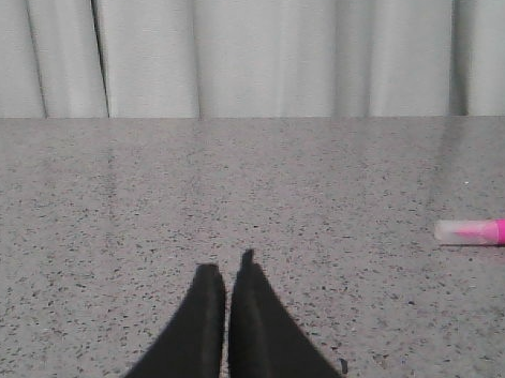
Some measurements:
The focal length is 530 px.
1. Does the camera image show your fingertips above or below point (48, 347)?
above
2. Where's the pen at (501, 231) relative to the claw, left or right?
right
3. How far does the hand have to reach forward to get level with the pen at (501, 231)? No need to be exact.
8 in
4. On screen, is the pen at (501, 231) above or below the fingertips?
above
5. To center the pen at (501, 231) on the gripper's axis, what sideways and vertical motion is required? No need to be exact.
right by 7 in and down by 4 in
